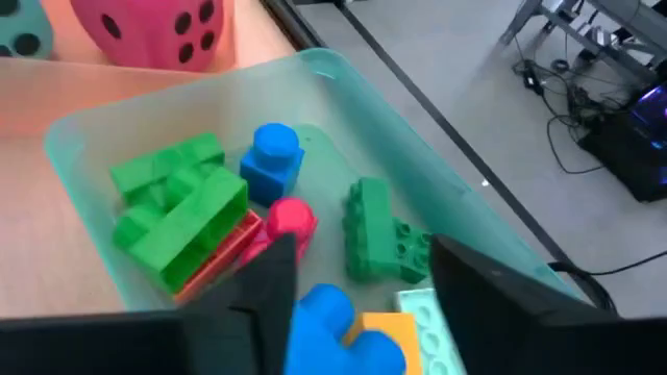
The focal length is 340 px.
Operator: Would moving the gripper to the right take it away from the green brick at (147,170)?
Robot: Yes.
Operator: To bring the blue brick at (272,159) to the orange brick at (394,323), should the robot move it toward the left or the right side of the image?
Robot: right
Operator: Would a 0.04 metres advance of the gripper push its fingertips past the spot where they're even with the green brick at (147,170)?
Robot: No.
Operator: Relative to where the green brick at (147,170) is in the frame, is the orange brick at (394,323) up or down?
Robot: down
Operator: Measured from the orange brick at (394,323), is the blue brick at (272,159) up or down in the camera frame?
Robot: up
